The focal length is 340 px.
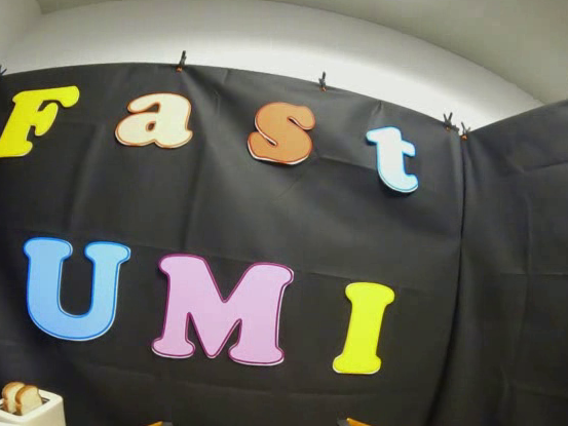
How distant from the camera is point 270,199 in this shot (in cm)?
96.0

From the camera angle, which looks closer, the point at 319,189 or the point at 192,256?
the point at 192,256

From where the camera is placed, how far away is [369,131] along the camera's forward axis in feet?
3.77

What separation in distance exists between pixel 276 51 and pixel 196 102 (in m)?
0.55

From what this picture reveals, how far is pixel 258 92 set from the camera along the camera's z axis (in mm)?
1087

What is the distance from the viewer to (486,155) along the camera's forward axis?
3.879 ft

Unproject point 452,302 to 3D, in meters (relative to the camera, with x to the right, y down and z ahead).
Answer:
(0.597, 0.319, 1.003)

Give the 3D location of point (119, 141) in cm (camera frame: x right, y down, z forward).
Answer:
(-48.5, -27.2, 89.8)

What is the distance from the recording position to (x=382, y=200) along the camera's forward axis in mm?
1057

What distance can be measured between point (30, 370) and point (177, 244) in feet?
2.02

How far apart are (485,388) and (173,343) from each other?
0.98 m

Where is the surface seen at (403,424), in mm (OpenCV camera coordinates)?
(418, 748, 811)

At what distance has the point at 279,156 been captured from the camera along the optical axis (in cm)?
101.3

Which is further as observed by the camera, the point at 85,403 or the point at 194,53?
the point at 194,53

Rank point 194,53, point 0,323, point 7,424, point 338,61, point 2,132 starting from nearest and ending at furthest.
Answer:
1. point 7,424
2. point 0,323
3. point 2,132
4. point 194,53
5. point 338,61

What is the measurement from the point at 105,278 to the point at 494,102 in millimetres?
2238

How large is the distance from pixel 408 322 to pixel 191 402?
2.328 ft

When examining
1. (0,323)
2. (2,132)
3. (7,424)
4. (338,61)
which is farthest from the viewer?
(338,61)

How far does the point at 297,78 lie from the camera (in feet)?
3.98

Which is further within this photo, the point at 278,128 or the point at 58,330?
the point at 278,128

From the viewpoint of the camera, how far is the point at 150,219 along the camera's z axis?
86.0 cm

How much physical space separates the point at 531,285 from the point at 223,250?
3.198ft

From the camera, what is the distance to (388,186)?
1086mm
